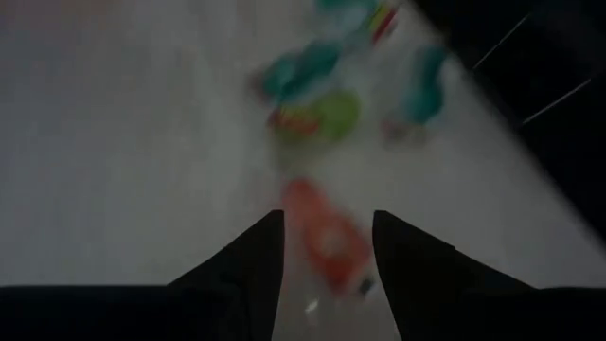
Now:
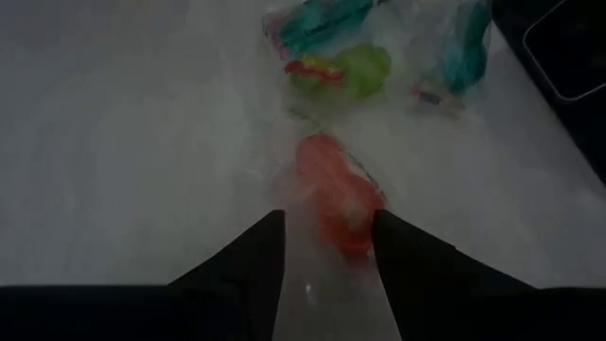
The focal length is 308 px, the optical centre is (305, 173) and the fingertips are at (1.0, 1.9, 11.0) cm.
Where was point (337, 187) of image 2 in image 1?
[320, 226]
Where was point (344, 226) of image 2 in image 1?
[328, 260]
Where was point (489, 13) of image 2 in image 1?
[441, 54]
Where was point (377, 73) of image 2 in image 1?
[348, 116]
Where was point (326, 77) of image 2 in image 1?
[302, 128]
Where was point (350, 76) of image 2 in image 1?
[324, 123]
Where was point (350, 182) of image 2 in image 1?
[331, 222]
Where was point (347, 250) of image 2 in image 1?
[332, 282]
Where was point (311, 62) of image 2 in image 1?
[288, 113]
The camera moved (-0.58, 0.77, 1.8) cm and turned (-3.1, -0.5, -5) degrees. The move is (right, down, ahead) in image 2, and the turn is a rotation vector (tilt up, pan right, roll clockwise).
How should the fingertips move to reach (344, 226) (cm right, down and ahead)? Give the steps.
Match in image 1: (328, 260)
Lens distortion: small
Without the rotation = (328, 260) rotated by (3.1, 0.5, 5) degrees = (324, 244)
Shift in x = 324 - 344 = -20 px
Pixels from centre = 324 - 305 = 19 px
Depth = (focal length * move right - pixels from centre * move ahead) / shift = (308 * (-0.58) - 19 * 1.8) / (-20) = (-178.64 - 34.2) / (-20) = -212.84 / (-20) = 10.6 cm
Right of the camera = (x - centre x) * depth / focal length = (344 - 305) * 10.6 / 308 = 1.3 cm
Down from the camera = (y - centre y) * depth / focal length = (226 - 173) * 10.6 / 308 = 1.8 cm
Offset = (right, down, depth) - fingertips = (1.3, 1.8, 10.6) - (1.0, 1.9, 11.0) = (0.3, -0.1, -0.4) cm
Between the fingers? yes
